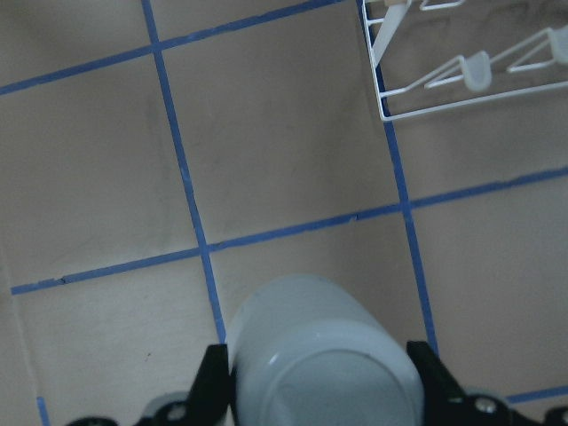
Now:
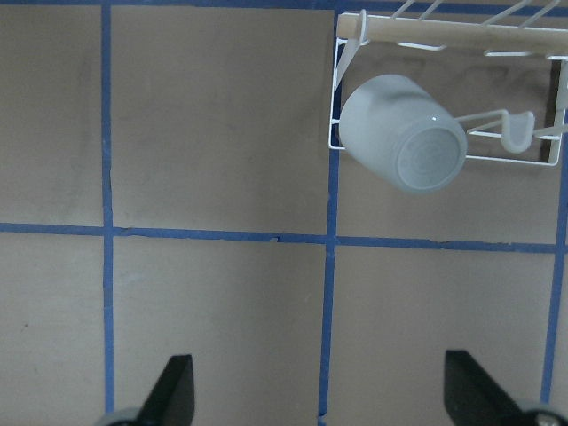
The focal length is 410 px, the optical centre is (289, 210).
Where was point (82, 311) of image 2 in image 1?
[196, 328]
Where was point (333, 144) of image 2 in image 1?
[385, 116]
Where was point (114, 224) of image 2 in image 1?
[208, 242]
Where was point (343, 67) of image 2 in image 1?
[382, 42]
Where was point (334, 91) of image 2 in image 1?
[375, 68]
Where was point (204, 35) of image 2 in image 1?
[246, 54]
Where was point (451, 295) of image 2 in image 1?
[534, 228]
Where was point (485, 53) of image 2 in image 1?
out of view
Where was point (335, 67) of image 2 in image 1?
[371, 46]
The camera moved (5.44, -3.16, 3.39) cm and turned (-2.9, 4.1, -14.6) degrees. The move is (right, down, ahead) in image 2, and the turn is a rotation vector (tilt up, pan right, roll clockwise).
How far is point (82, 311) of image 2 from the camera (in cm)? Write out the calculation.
Same point in image 1: (196, 328)
Lens distortion: small
Corrected for the turn = (196, 328) rotated by (2.9, -4.1, 14.6) degrees = (142, 277)
Disparity in x = 142 - 82 = 60 px
Pixels from centre = 142 - 289 = -147 px
Depth = (focal length * move right - pixels from centre * move ahead) / disparity = (410 * 5.44 - (-147) * 3.39) / 60 = (2230.4 - (-498.33)) / 60 = 2728.73 / 60 = 45.5 cm
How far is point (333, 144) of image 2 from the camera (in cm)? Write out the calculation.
Same point in image 1: (385, 116)
Lens distortion: small
Corrected for the turn = (385, 116) rotated by (2.9, -4.1, 14.6) degrees = (379, 119)
Disparity in x = 379 - 333 = 46 px
Pixels from centre = 379 - 289 = 90 px
Depth = (focal length * move right - pixels from centre * move ahead) / disparity = (410 * 5.44 - 90 * 3.39) / 46 = (2230.4 - 305.1) / 46 = 1925.3 / 46 = 41.9 cm
